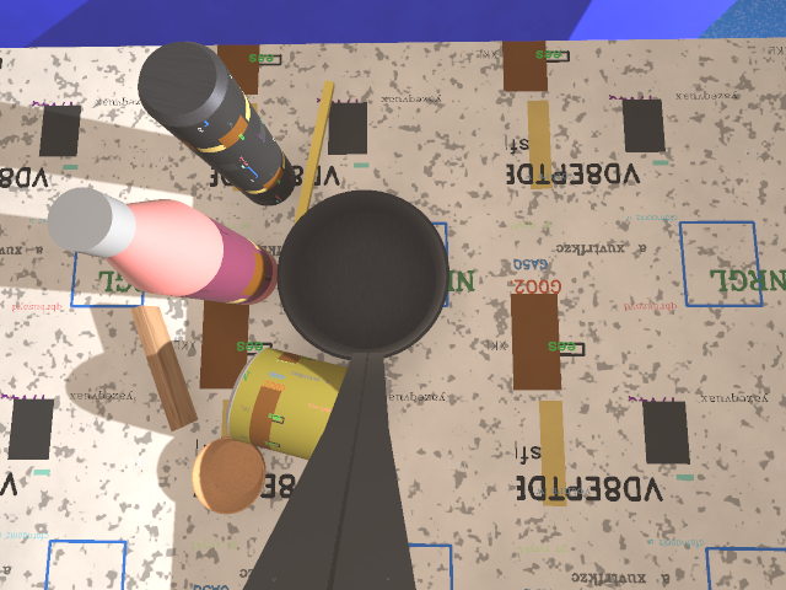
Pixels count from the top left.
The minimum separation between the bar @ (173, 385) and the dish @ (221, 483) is 1.0 inches.
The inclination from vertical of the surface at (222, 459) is 90°.
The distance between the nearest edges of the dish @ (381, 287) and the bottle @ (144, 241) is 0.5 inches.
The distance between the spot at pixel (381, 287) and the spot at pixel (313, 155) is 5.7 inches.
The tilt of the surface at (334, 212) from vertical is 10°.
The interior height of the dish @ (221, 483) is 0.5 inches.
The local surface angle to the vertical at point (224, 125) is 0°.
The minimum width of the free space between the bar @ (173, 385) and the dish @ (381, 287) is 4.8 inches.
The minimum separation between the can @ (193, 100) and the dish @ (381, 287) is 1.5 inches.
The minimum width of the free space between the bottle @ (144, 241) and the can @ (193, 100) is 1.5 inches.
